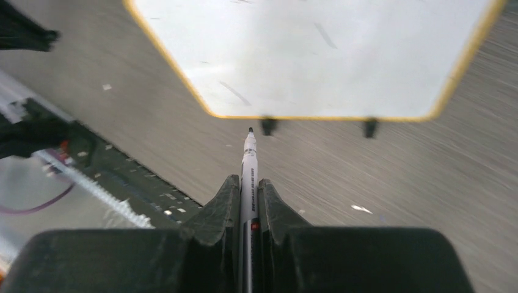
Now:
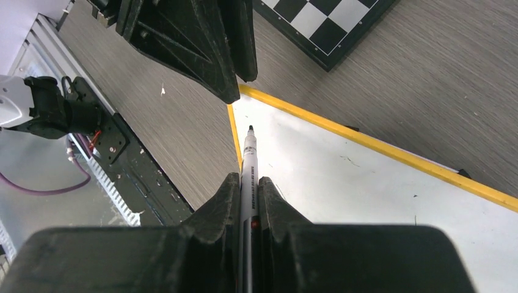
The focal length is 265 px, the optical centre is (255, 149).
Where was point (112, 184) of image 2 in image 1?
[95, 183]
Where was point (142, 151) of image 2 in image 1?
[109, 148]
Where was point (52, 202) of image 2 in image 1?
[49, 217]
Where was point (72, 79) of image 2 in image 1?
[23, 102]
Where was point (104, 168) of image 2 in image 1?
[84, 171]
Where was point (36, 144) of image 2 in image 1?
[14, 171]
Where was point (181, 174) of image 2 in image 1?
[148, 155]
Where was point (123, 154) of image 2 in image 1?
[95, 155]
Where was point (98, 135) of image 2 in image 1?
[66, 145]
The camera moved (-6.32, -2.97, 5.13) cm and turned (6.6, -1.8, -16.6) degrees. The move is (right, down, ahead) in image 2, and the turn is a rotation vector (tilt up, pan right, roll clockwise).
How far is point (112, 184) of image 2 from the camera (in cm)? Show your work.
Match in image 1: (95, 183)
Lens distortion: small
With the camera's turn undone = (95, 183) rotated by (-6.6, 1.8, 16.6) degrees = (97, 167)
Parallax in y = 167 - 184 = -17 px
Pixels from centre = 167 - 149 = 18 px
Depth = (focal length * move down - pixels from centre * move ahead) / parallax = (265 * (-2.97) - 18 * 5.13) / (-17) = (-787.05 - 92.34) / (-17) = -879.39 / (-17) = 51.7 cm
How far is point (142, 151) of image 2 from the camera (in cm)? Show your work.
Match in image 1: (109, 148)
Lens distortion: small
With the camera's turn undone = (109, 148) rotated by (-6.6, 1.8, 16.6) degrees = (122, 138)
Parallax in x = 122 - 142 = -20 px
Pixels from centre = 122 - 255 = -133 px
Depth = (focal length * move right - pixels from centre * move ahead) / parallax = (265 * (-6.32) - (-133) * 5.13) / (-20) = (-1674.8 - (-682.29)) / (-20) = -992.51 / (-20) = 49.6 cm
